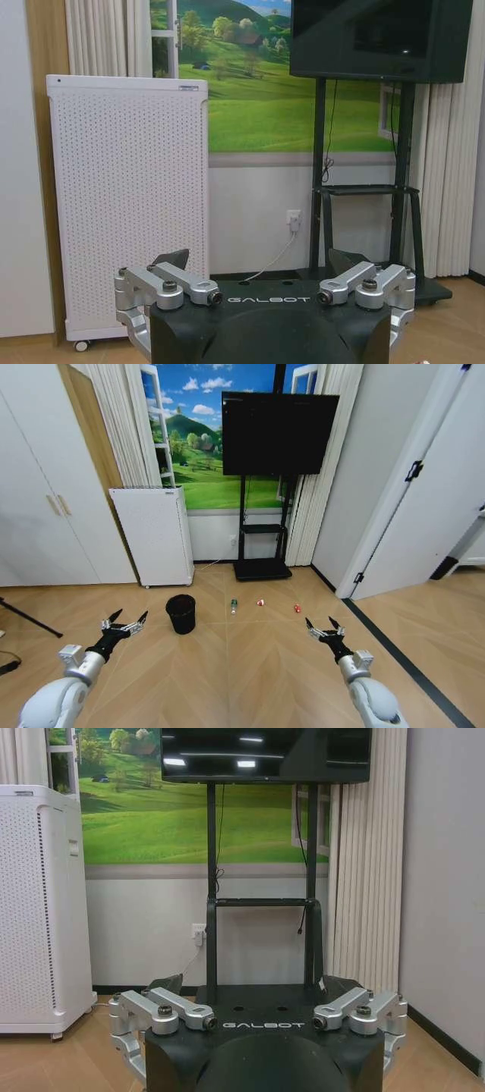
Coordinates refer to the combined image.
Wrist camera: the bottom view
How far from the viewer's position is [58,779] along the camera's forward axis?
161.8 cm

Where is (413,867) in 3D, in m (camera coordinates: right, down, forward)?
(0.868, -0.225, 1.465)

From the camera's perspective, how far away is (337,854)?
1.522 metres

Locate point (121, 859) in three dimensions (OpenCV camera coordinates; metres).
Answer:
(-0.666, -0.300, 1.677)

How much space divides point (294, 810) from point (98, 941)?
136.2 centimetres

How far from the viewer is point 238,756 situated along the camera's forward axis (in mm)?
1348

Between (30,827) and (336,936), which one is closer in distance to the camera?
(30,827)

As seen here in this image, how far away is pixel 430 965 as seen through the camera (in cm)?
136.4

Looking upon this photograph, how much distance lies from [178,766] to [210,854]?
0.434m

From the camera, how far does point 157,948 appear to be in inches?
68.90

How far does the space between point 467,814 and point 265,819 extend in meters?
0.895

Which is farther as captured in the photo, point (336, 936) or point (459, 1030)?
point (336, 936)

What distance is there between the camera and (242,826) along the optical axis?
5.369 ft

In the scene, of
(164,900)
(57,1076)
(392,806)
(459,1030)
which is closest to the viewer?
(57,1076)

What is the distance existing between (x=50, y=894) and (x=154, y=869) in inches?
23.36

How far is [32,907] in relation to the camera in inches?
46.64

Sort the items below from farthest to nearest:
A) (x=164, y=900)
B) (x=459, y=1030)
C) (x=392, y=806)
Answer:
(x=164, y=900), (x=392, y=806), (x=459, y=1030)

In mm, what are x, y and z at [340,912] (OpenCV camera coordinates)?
(531, -2, 1546)

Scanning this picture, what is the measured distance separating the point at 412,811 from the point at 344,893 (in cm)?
51.8

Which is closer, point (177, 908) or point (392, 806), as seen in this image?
point (392, 806)

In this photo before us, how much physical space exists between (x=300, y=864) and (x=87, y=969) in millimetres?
1250

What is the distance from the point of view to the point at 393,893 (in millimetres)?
1522

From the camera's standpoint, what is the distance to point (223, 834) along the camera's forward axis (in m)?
1.646
